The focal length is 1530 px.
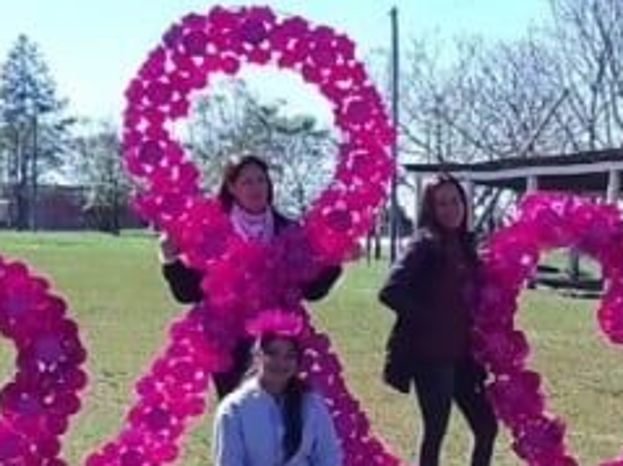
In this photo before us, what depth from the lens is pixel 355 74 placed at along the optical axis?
24.1 feet

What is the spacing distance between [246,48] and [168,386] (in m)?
1.62

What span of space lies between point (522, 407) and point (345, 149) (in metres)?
1.52

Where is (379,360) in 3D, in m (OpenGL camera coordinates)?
(0.71, -1.35, -16.27)

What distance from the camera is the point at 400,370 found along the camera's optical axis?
23.5ft

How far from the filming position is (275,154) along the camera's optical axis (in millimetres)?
64717

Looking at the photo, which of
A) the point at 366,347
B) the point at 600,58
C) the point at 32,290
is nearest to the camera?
the point at 32,290

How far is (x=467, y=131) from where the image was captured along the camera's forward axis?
47.8m

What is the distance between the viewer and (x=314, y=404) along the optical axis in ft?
20.4

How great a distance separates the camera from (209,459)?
365 inches

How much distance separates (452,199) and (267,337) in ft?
4.13

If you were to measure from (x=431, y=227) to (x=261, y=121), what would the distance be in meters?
59.7

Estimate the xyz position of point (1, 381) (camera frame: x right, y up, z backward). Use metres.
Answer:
(-2.65, -1.30, -13.81)

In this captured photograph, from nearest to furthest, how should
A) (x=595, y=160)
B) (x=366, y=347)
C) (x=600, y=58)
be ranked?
(x=366, y=347)
(x=595, y=160)
(x=600, y=58)

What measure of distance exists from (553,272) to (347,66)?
1401 inches

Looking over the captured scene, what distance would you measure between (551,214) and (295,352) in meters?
1.59

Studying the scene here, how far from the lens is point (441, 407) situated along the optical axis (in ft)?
23.4

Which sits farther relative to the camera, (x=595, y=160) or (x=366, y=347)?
(x=595, y=160)

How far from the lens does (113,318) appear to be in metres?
21.2

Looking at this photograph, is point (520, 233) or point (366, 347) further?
point (366, 347)

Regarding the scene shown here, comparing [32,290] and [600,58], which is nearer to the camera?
[32,290]

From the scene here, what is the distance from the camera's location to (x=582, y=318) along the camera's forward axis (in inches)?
890

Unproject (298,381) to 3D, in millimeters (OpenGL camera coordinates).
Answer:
(-51, -604, -6284)
